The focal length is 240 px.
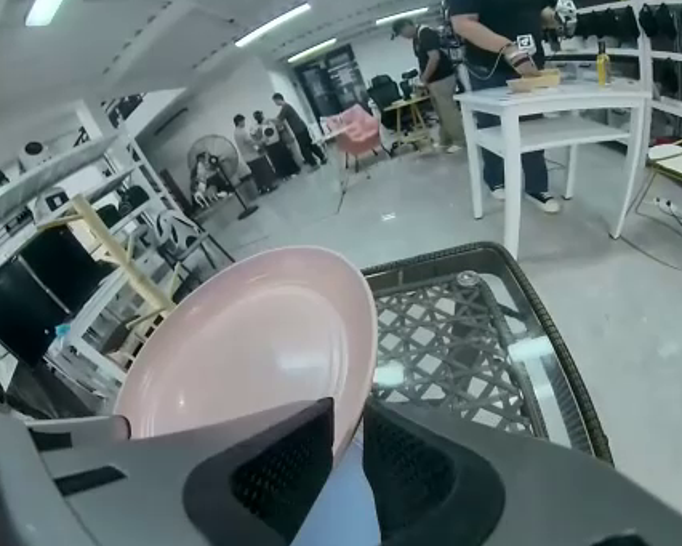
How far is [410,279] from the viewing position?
366 mm

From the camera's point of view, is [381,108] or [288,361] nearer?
[288,361]

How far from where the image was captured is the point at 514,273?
28.2cm

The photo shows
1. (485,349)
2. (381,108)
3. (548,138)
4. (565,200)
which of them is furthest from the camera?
(381,108)

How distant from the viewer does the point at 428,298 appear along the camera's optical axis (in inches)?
12.89

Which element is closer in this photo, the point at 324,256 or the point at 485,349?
the point at 324,256

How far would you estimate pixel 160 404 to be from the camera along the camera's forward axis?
161 mm

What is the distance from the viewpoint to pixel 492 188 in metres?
1.56

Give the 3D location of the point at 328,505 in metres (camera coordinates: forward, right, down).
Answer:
(0.164, -0.013, 0.207)

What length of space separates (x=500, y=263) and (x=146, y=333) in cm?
250.9

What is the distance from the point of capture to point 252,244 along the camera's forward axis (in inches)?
106.46

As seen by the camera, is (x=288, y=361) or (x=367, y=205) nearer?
(x=288, y=361)

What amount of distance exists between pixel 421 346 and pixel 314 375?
17.7 centimetres

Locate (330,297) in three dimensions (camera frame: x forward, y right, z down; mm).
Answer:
(167, -7, 17)

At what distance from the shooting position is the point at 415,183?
224.8 centimetres

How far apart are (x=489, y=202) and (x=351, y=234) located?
1.08 metres

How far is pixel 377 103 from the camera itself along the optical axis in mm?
3067

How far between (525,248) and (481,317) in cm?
117.6

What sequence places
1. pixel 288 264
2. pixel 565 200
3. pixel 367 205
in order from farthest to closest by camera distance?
pixel 367 205
pixel 565 200
pixel 288 264

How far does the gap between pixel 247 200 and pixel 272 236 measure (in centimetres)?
237.7

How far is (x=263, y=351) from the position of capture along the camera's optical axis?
6.78 inches

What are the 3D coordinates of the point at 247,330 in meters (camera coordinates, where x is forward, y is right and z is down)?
(0.190, -0.078, 0.047)

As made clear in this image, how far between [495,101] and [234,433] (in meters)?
1.08
